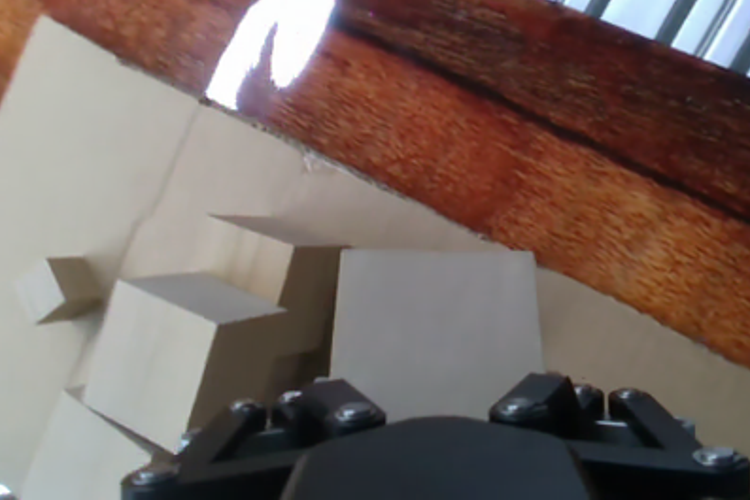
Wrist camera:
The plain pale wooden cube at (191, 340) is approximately 8.0 cm in width.
